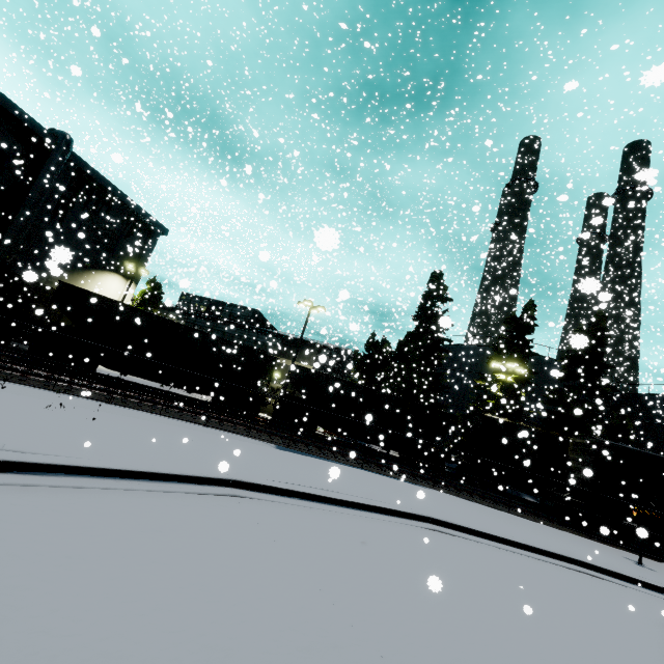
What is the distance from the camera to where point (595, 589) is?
9.17 metres

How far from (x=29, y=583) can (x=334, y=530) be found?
553 centimetres

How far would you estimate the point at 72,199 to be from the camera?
1122 inches

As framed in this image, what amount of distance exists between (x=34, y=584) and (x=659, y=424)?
48137mm

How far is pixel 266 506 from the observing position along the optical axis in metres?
7.67

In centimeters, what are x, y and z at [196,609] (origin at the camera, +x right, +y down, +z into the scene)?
(-153, 313, 374)

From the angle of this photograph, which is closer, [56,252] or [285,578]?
[56,252]

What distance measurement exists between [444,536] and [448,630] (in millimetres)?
5333

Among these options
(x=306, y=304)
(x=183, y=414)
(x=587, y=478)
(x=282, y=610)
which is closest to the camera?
(x=282, y=610)

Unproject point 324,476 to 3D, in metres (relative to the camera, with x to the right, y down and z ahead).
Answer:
(-0.27, 5.01, 11.50)

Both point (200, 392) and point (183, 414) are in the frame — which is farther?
point (200, 392)

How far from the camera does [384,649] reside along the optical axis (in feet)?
13.3

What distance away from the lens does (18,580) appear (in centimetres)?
337

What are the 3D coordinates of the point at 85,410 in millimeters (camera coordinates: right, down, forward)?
(-7694, 2446, 10367)

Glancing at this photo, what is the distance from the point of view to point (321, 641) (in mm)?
3852

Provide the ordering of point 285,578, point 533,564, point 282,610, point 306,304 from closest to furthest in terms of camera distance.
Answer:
point 282,610, point 285,578, point 533,564, point 306,304

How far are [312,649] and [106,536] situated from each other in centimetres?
311

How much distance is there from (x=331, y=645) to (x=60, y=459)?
5465 millimetres

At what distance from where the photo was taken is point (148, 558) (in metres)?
4.39

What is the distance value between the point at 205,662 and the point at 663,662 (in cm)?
837

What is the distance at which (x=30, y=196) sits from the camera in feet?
80.1

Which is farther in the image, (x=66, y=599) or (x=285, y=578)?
(x=285, y=578)

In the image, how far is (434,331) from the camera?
34.6 meters
